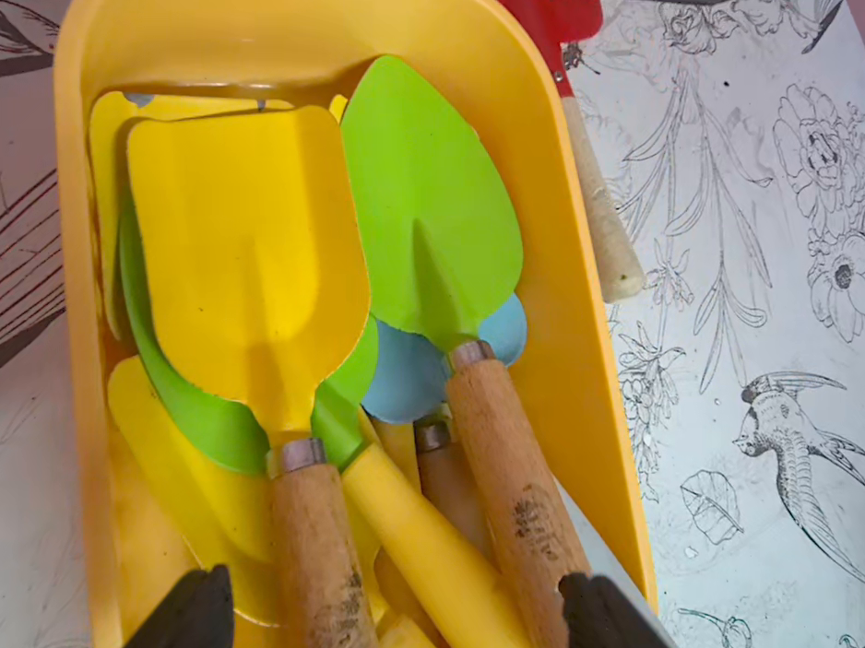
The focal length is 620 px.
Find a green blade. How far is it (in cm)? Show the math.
Location: (441, 234)
Opposite edges: (411, 67), (459, 343)
Span in the image = sqrt((459 - 411)**2 + (343 - 67)**2) = 280 px
Actual span ~ 10.1 cm
Depth = focal length * actual span / span in the image = 620 * 10.1 / 280 = 22.4 cm
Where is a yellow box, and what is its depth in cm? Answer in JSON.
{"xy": [207, 11], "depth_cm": 19.1}
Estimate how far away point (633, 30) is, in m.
0.360
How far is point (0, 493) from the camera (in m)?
0.176
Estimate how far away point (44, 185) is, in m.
0.198
